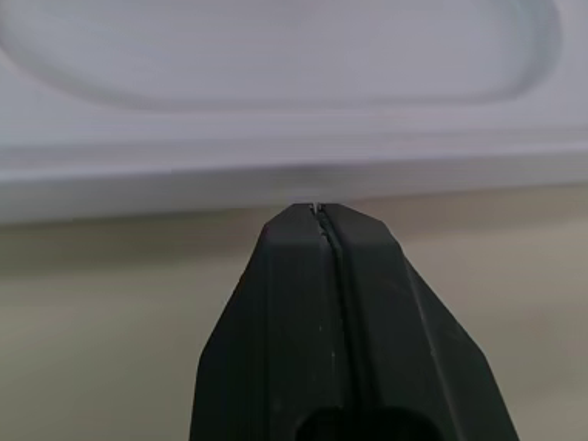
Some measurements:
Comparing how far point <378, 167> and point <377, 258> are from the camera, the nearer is point <377, 258>.
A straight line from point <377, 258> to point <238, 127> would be 4 centimetres long.
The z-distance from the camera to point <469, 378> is 6 centimetres.
